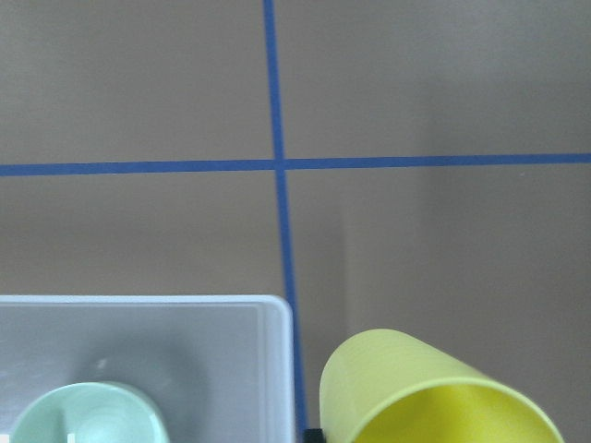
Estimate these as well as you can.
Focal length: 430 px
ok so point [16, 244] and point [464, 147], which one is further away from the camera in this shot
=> Point [464, 147]
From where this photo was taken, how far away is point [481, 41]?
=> Approximately 0.434 m
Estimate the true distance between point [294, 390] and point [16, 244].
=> Approximately 0.272 m
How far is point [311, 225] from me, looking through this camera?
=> Approximately 0.398 m
